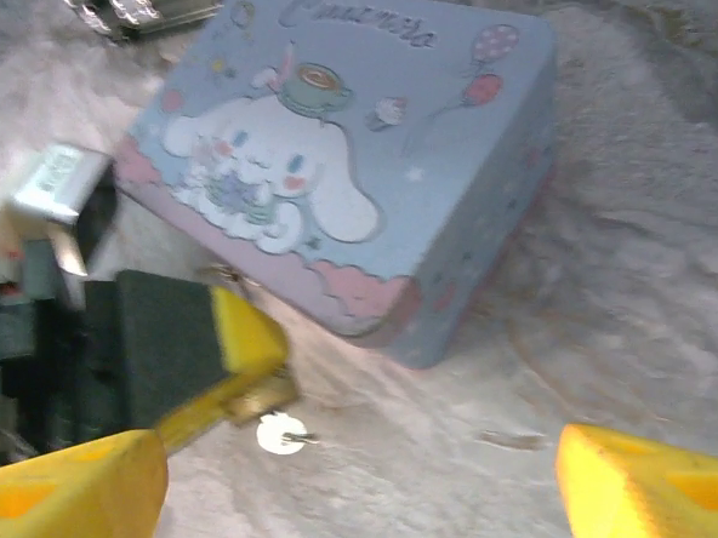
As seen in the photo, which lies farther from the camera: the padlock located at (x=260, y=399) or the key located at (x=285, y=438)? The key
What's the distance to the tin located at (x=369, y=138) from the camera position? 172 millimetres
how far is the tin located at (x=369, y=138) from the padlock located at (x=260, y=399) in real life 109 millimetres
